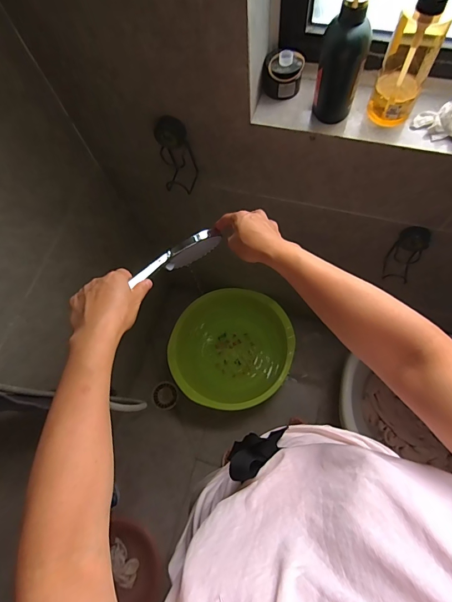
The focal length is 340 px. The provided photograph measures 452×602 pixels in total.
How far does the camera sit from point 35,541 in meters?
0.260

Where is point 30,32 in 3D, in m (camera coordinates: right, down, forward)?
(-0.315, -0.432, 0.540)

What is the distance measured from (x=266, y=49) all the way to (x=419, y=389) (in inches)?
23.03

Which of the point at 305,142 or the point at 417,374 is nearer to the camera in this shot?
the point at 417,374

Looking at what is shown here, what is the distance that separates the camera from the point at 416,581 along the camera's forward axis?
18.6 centimetres

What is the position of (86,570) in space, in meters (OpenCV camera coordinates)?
(-0.106, 0.205, 0.265)

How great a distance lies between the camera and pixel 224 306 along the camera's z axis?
1.408m

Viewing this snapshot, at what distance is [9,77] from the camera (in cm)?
56.2

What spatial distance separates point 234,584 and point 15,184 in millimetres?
688

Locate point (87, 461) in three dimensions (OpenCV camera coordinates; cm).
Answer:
(-12.1, 14.0, 30.2)

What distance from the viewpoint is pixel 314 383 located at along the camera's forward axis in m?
1.339

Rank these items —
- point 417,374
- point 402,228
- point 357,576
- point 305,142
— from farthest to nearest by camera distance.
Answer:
point 402,228 → point 305,142 → point 417,374 → point 357,576

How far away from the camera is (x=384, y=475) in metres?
0.269

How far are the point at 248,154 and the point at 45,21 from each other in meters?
0.378

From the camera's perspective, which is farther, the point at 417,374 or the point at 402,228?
the point at 402,228

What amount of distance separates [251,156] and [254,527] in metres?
0.602

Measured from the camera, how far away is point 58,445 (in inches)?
11.63

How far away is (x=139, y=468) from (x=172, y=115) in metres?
1.165

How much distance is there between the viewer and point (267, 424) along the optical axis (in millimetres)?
1291

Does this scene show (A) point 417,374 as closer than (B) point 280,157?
Yes

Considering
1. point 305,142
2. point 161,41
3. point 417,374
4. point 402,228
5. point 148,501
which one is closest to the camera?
point 417,374

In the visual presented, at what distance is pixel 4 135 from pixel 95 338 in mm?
465

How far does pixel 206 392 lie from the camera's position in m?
1.338
